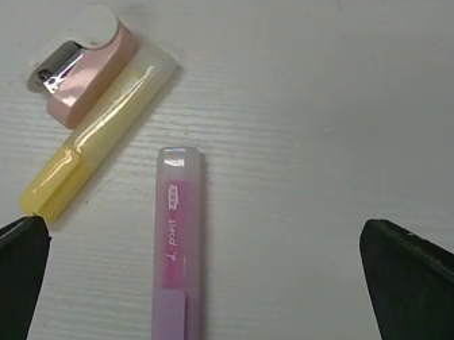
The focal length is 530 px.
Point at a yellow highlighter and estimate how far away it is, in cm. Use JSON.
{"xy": [122, 103], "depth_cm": 28.9}
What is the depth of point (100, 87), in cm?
29.0
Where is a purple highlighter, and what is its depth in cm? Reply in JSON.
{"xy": [173, 305], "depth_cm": 25.7}
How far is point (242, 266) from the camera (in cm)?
26.8
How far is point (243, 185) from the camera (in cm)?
27.7
